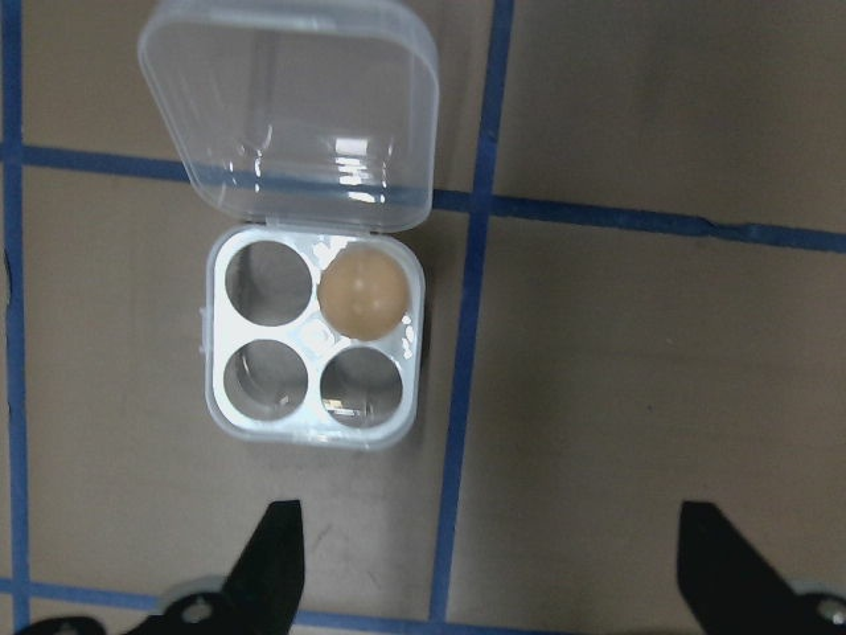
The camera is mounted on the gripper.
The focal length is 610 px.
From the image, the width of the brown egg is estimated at 4 centimetres.
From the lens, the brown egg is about 26 centimetres away.
